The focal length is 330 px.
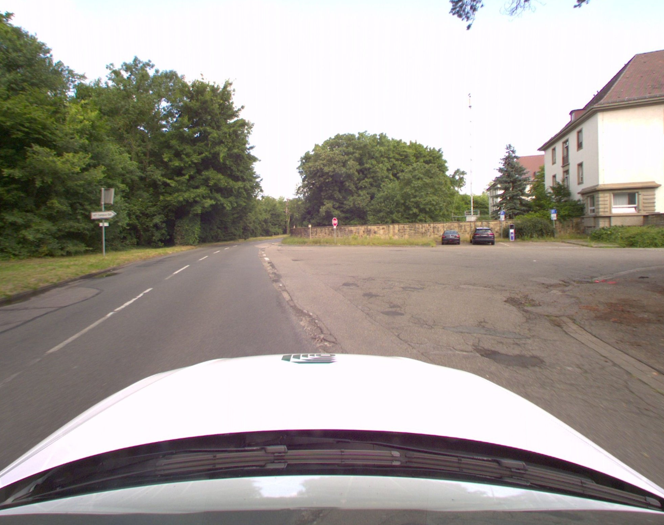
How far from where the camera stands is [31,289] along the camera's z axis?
8.60 m

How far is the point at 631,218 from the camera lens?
31594mm

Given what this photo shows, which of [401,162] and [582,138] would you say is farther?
[401,162]

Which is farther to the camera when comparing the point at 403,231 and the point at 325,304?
the point at 403,231

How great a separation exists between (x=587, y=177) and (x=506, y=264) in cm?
2860

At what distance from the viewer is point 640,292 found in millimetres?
8593

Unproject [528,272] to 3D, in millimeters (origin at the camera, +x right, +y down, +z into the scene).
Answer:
(7071, 301, 12773)

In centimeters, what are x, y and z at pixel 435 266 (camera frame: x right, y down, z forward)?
(410, 10, 1371)

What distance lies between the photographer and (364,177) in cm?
6768

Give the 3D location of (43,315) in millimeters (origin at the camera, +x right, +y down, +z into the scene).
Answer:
(-5526, 1009, 5961)

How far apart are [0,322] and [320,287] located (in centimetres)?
654

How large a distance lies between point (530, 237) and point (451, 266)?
25.5 m

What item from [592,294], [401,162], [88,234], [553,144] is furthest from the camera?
[401,162]

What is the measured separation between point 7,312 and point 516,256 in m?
19.7

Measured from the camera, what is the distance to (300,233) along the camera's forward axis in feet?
160

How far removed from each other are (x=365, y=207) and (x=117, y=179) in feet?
126

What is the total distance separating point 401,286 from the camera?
30.2 ft

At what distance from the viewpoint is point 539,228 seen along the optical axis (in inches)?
1343

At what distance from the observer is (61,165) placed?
60.3 feet

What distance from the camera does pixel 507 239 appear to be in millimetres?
34759

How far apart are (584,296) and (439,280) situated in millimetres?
3349

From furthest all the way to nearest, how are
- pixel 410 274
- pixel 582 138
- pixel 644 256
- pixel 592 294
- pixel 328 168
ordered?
pixel 328 168, pixel 582 138, pixel 644 256, pixel 410 274, pixel 592 294

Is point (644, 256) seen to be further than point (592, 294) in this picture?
Yes
